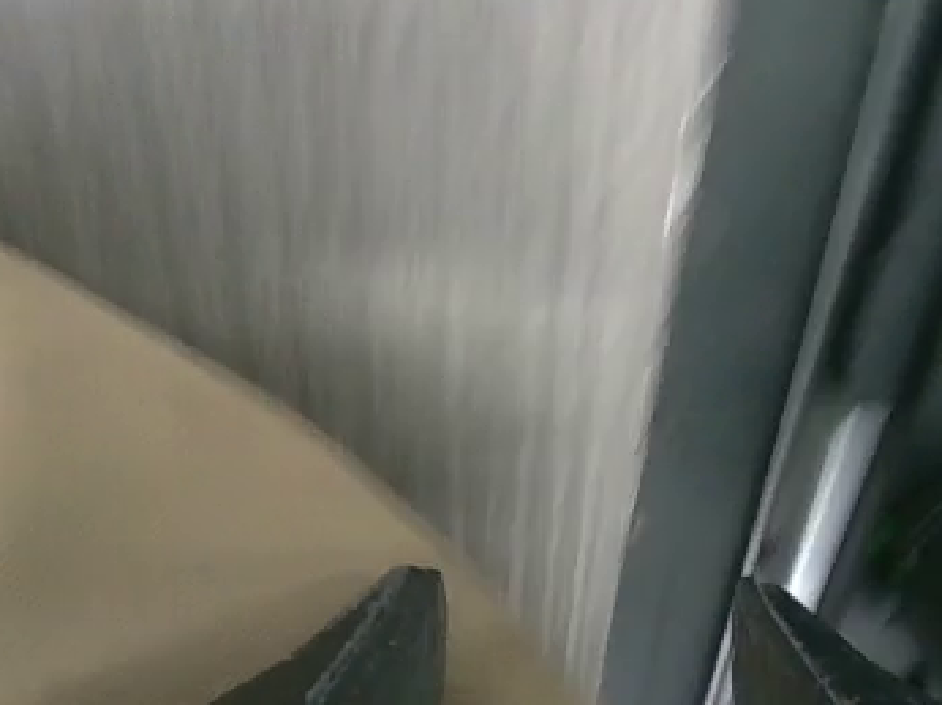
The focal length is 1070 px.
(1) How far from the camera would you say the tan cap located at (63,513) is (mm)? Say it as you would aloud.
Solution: One hundred forty-seven millimetres
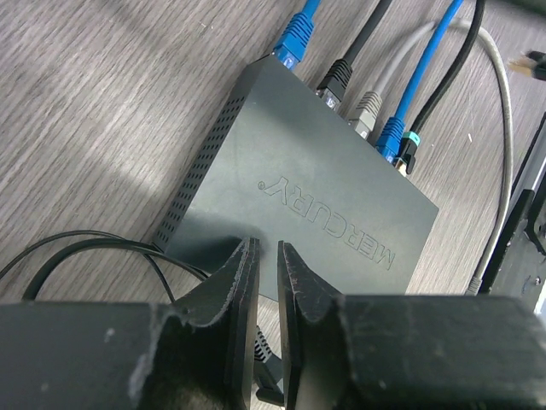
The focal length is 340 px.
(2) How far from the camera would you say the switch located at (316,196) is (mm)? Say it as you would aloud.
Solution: One hundred seventy-two millimetres
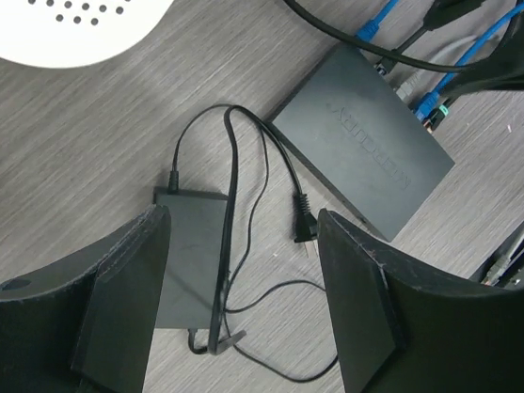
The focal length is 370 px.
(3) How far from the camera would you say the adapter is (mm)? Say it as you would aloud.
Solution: Two hundred eighty millimetres
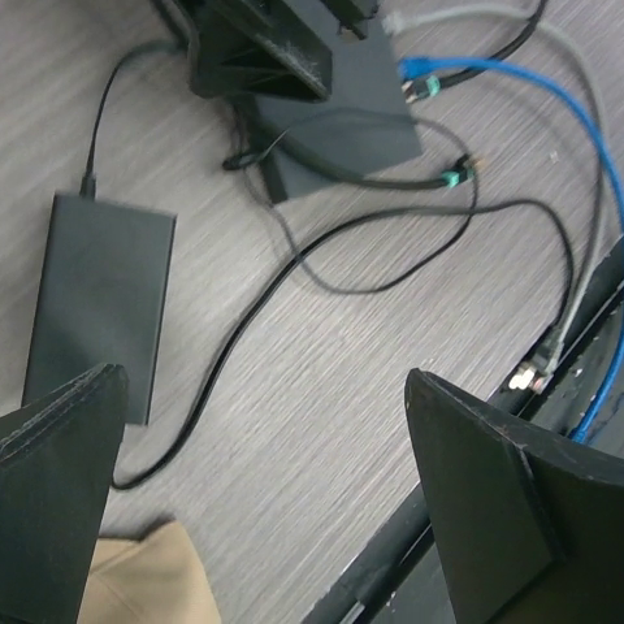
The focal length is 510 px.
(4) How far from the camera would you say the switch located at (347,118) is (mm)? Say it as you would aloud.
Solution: Three hundred one millimetres
